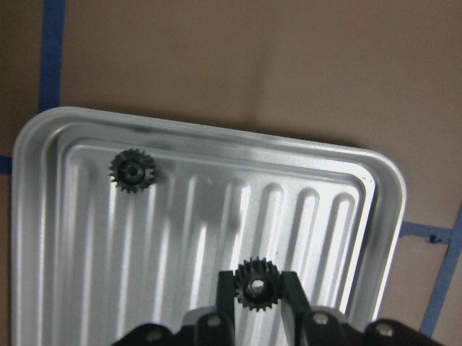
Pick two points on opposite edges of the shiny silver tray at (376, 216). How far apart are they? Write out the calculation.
Real span ≈ 20.3 cm
Edge pixels: (11, 226), (401, 226)
Span in the image = 401 − 11 = 390 px
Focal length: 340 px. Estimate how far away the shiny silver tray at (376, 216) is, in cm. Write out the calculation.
Distance from the camera = focal length × real span ÷ span in the image = 340 × 20.3 ÷ 390 = 17.7 cm
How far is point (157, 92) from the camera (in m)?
0.17
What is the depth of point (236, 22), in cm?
16.6
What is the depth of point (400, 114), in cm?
18.2
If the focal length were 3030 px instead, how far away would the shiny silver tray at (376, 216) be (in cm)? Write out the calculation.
Distance from the camera = focal length × real span ÷ span in the image = 3030 × 20.3 ÷ 390 = 157.7 cm
